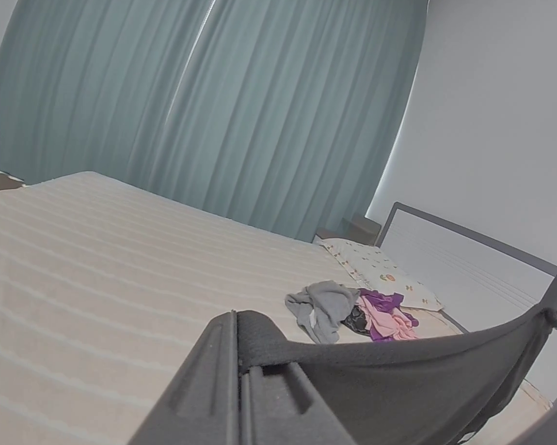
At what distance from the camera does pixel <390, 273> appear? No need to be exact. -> Roughly 1.2 meters.
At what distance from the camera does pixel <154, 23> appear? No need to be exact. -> Roughly 1.2 meters.
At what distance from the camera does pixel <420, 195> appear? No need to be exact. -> Roughly 1.6 meters.
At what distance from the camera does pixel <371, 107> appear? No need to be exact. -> Roughly 1.8 meters.
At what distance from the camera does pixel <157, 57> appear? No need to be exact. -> Roughly 1.3 meters.
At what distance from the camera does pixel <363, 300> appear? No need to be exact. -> Roughly 0.9 meters.
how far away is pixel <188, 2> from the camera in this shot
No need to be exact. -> Roughly 1.2 meters.
